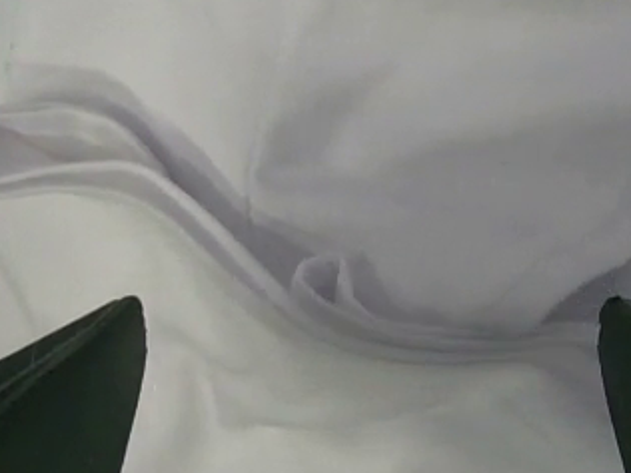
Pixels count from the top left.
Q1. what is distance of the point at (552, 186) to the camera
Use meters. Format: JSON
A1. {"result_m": 0.18}

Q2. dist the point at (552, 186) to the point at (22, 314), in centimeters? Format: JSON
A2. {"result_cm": 19}

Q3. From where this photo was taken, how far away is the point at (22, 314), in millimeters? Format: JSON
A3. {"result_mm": 282}

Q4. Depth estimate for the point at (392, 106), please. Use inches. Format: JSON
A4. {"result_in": 8}

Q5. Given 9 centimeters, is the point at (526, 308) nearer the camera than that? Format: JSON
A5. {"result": false}

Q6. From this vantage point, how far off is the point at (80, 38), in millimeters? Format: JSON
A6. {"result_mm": 236}

